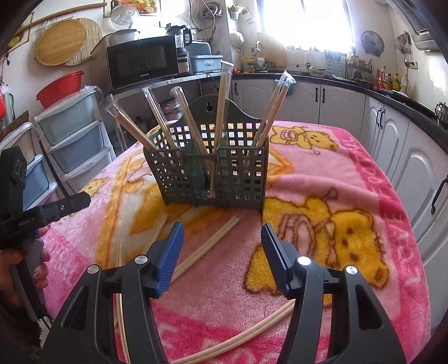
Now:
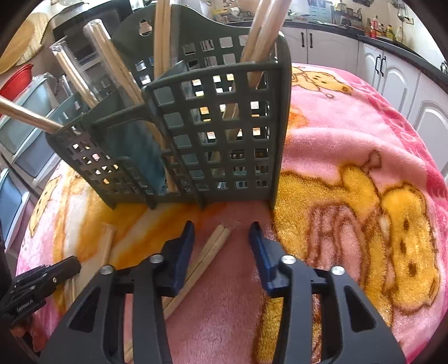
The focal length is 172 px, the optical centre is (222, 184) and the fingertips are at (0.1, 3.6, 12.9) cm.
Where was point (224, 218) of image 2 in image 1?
[236, 213]
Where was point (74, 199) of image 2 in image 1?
[128, 196]
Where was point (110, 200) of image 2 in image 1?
[166, 199]
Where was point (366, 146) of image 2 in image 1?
[326, 186]
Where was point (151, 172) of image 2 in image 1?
[200, 185]
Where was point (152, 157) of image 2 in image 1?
[201, 176]
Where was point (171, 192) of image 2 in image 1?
[210, 198]
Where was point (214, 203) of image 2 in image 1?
[232, 207]
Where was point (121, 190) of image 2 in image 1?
[179, 193]
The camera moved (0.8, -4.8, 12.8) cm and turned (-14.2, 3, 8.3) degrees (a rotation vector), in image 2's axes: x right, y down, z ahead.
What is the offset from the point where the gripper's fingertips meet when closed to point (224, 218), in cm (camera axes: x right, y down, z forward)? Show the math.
Same point in image 1: (236, 213)
Lens distortion: small
Corrected for the turn = (236, 213) rotated by (14.2, -3, -8.3) degrees = (228, 169)
Shift in y = 169 - 218 = -49 px
Pixels from centre = 169 - 184 = -15 px
Depth = (focal length × move down - pixels from centre × move ahead) / shift = (172 × (-4.8) - (-15) × 12.8) / (-49) = (-825.6 - (-192)) / (-49) = -633.6 / (-49) = 12.9 cm
Right of the camera = (x - centre x) × depth / focal length = (224 - 222) × 12.9 / 172 = 0.1 cm
Down from the camera = (y - centre y) × depth / focal length = (218 - 184) × 12.9 / 172 = 2.6 cm
Offset = (right, down, depth) - fingertips = (0.1, 2.6, 12.9) - (0.1, 3.6, 12.9) = (0.0, -1.0, 0.0) cm
Is that point where the fingertips would close? maybe
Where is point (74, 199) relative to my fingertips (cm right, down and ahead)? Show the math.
Same point in image 1: (128, 196)
Lens distortion: too large to triangulate
Estimated depth ≈ 18.9 cm
Right of the camera ≈ -22.5 cm
Down from the camera ≈ 2.4 cm
Offset = (right, down, depth) - fingertips = (-22.5, 2.4, 18.9) - (0.1, 3.6, 12.9) = (-22.6, -1.2, 6.0) cm
Is that point where the fingertips would close? no
